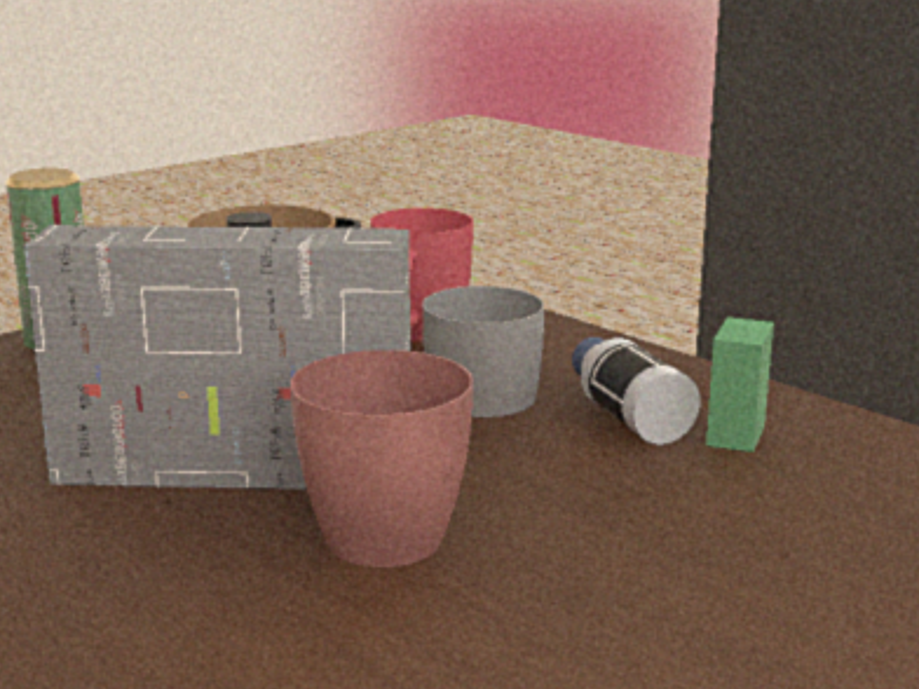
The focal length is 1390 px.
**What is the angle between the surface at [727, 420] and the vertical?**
0°

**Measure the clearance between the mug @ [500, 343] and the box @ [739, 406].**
5 inches

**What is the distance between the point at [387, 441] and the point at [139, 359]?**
7 inches

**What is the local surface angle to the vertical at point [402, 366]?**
2°

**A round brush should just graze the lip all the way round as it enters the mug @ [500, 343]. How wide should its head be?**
3 inches

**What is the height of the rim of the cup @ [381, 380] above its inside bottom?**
4 inches

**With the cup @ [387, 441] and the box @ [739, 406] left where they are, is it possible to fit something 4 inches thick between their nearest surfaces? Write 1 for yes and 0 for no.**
1

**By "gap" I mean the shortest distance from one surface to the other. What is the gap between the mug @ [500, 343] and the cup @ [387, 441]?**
5 inches

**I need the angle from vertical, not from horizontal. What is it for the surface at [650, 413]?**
0°

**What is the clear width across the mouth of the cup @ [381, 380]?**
4 inches

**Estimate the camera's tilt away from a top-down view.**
70°

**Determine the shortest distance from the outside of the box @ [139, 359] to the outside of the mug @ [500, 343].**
3 inches

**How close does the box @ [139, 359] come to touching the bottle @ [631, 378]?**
5 inches

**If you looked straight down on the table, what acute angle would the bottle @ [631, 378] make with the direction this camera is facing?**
23°

